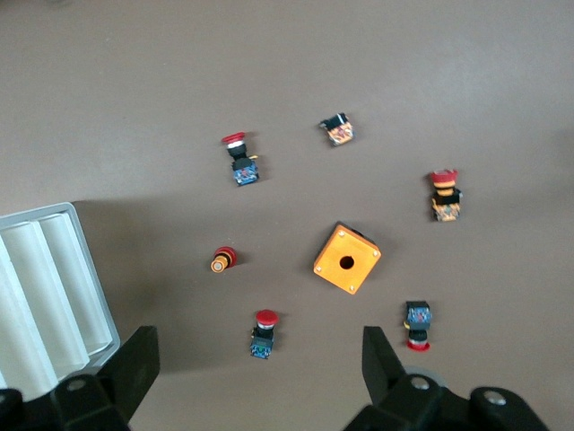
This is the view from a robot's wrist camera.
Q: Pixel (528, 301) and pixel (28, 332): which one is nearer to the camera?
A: Pixel (28, 332)
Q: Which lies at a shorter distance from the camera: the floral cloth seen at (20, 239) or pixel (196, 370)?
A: I can't find the floral cloth in this picture.
